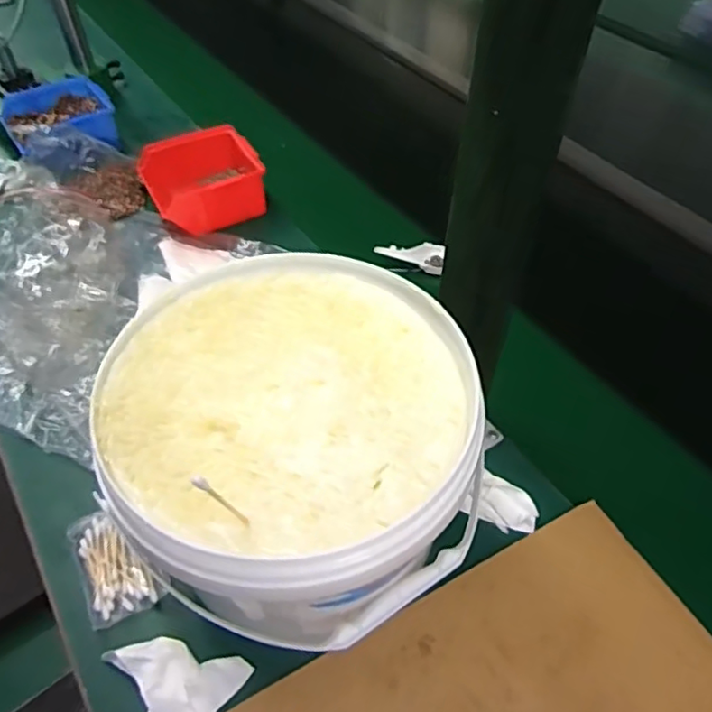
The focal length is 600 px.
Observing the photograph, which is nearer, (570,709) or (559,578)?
(570,709)

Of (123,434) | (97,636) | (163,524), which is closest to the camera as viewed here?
(163,524)

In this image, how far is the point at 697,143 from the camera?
237.2cm

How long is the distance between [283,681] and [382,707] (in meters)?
0.071

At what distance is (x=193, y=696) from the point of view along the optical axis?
40.1cm

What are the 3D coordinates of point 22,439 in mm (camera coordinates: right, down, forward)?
(-310, 77, 555)

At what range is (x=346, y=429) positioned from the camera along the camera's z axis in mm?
354

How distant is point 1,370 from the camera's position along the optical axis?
1.988ft

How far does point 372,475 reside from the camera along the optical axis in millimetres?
336

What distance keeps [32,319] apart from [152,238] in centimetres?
18.2

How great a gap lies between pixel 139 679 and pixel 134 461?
0.177 m

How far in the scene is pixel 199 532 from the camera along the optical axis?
308 millimetres

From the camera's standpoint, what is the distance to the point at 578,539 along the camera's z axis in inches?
18.84

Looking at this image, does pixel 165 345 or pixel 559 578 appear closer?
pixel 165 345

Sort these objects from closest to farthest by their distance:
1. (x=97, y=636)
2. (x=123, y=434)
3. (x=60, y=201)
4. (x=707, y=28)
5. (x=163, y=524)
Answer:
(x=163, y=524), (x=123, y=434), (x=97, y=636), (x=60, y=201), (x=707, y=28)

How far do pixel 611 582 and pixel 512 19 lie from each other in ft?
1.297

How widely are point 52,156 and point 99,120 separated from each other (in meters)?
0.105

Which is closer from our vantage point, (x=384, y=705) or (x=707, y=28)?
(x=384, y=705)

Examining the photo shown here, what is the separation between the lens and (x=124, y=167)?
0.816 metres

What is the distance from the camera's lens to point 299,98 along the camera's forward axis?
1.888 metres

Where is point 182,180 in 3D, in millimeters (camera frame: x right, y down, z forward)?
(-227, -230, 793)

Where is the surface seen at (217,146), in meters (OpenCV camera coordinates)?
(-0.182, -0.273, 0.793)

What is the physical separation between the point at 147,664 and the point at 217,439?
0.590ft
